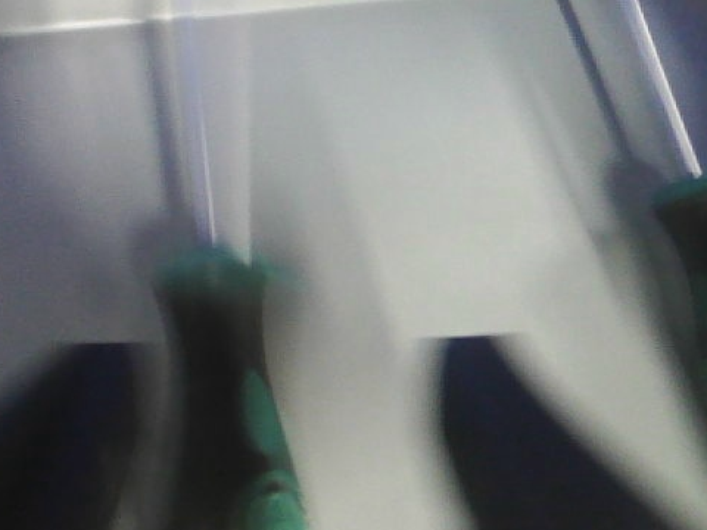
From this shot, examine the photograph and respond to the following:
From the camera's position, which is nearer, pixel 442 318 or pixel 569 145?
pixel 442 318

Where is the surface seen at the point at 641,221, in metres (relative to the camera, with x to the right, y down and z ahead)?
(0.093, -0.015, 0.246)

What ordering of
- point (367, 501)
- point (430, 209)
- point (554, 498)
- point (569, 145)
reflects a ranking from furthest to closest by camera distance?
point (569, 145) > point (430, 209) > point (367, 501) > point (554, 498)

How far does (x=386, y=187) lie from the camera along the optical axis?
21.5cm

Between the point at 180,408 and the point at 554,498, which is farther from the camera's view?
the point at 180,408

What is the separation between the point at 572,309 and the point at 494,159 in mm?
51

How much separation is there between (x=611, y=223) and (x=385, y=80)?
0.086 metres

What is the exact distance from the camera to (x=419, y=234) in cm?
21.5

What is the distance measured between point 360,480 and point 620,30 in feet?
0.618

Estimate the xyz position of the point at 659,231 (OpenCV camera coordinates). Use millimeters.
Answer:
(99, -11, 248)

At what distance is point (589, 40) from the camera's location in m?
0.263

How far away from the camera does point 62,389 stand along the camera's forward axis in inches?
3.48

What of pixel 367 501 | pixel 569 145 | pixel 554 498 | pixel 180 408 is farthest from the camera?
pixel 569 145

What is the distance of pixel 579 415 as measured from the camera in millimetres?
218

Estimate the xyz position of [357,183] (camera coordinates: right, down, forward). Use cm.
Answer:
(0.1, -2.4, 21.2)

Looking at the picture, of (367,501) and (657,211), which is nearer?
(367,501)

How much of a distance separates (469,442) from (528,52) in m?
0.191

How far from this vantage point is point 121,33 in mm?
199

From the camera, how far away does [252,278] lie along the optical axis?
171 millimetres

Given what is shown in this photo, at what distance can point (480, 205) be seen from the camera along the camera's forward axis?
226 mm

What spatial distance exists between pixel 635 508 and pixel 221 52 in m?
0.173

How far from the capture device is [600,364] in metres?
0.226

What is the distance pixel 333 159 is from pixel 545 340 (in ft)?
0.267
